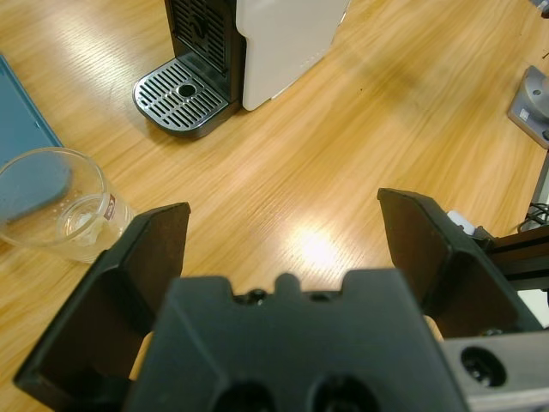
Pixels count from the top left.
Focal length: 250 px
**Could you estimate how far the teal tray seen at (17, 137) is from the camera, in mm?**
The depth is 247 mm.

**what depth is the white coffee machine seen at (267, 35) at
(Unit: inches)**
The depth is 9.2 in.

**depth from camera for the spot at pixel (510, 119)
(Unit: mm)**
About 432 mm.

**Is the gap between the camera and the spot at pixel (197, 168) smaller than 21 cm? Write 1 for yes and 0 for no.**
0

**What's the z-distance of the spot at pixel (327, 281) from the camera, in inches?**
Around 10.8 in.

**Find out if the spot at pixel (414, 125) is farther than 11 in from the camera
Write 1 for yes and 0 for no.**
1

